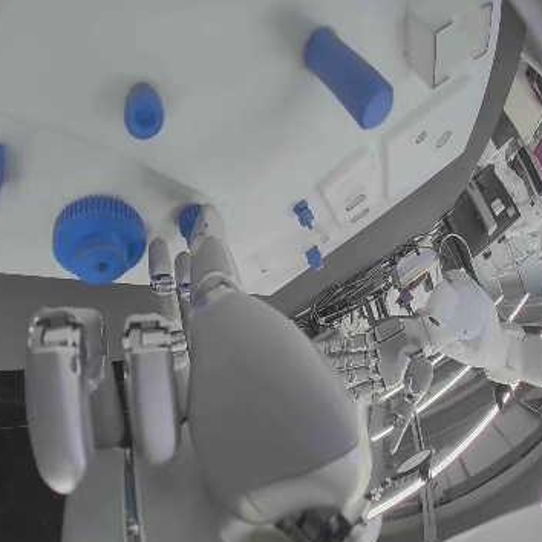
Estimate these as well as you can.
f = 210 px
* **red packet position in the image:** No red packet in view.
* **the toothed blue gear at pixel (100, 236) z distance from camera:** 8.9 centimeters.
